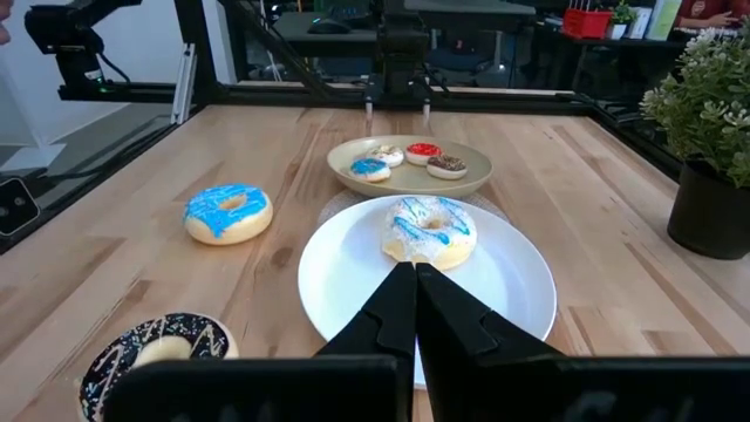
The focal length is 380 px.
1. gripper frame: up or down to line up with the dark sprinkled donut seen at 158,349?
Down.
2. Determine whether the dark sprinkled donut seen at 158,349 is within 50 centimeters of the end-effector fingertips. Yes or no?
Yes.
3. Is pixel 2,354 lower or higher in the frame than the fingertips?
Lower.
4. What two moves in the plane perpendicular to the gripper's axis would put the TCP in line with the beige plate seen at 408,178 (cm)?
Right 2.1 centimeters; down 6.9 centimeters.
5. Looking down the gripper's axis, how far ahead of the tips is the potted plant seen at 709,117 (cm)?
Approximately 21.1 centimeters.
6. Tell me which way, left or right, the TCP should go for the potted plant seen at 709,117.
Right.
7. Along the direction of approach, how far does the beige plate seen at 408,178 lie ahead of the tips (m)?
Approximately 0.354 meters.
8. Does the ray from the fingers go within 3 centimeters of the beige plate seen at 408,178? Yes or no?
No.
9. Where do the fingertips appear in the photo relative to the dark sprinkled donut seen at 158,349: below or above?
Above.
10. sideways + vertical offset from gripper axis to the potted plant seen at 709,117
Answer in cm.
Right 24.7 centimeters; up 2.1 centimeters.
